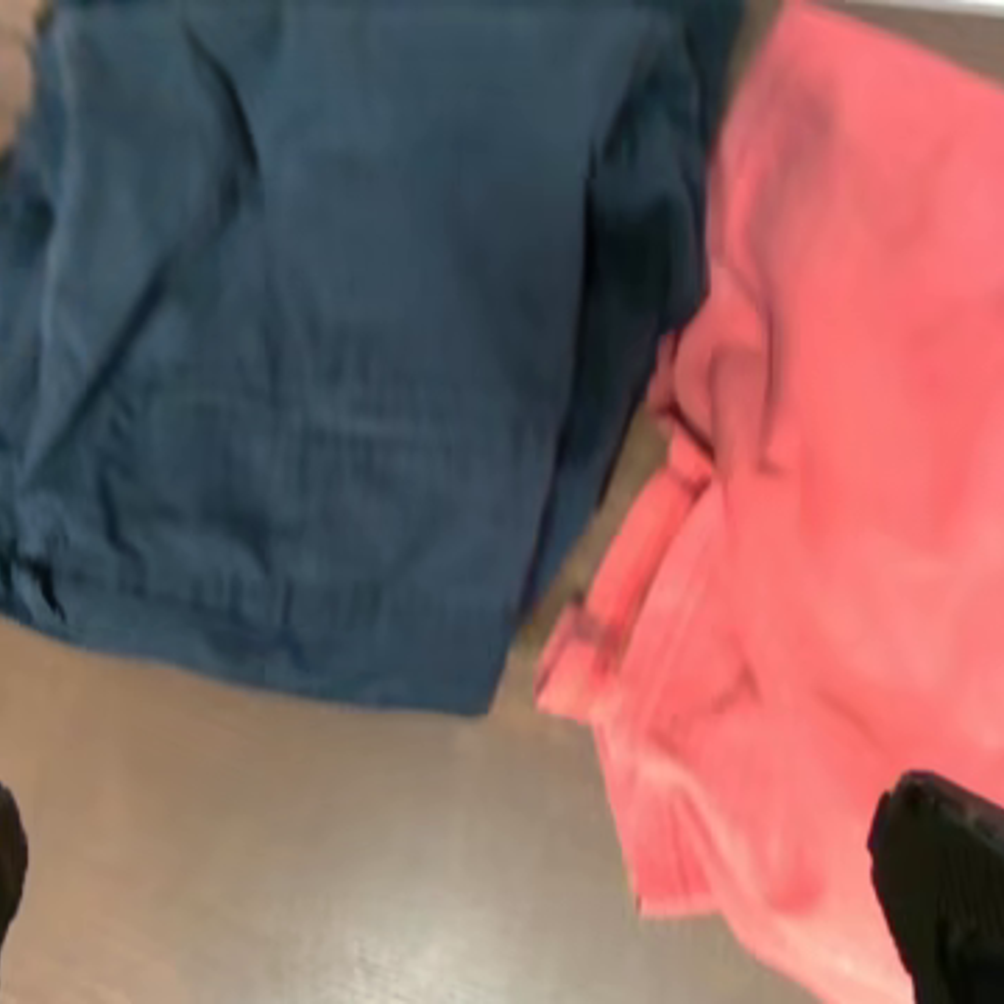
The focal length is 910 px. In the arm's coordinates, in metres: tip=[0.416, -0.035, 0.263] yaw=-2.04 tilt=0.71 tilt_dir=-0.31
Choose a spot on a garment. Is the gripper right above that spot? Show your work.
Garment: at (327, 280)
Going straight down, the gripper lands at: (541, 757)
Gap right in the image ≈ -0.069 m
Gap up in the image ≈ 0.166 m
Image right, in the arm's axes = (cos(yaw), sin(yaw)) = (cos(-2.04), sin(-2.04)) = (-0.452, -0.892)
Image up, in the arm's axes = (-sin(yaw), cos(yaw)) = (0.892, -0.452)
Move = gap right · image right + gap up · image up = -0.069 · (-0.452, -0.892) + 0.166 · (0.892, -0.452) = (0.179, -0.013) m
New position = tip + move = (0.416, -0.035) + (0.179, -0.013) = (0.595, -0.048) m
Length of the move = √(0.179² + (-0.013)²) = 0.179 m
Lined up (within 0.02 m)? 0.179 ≥ 0.02, so no
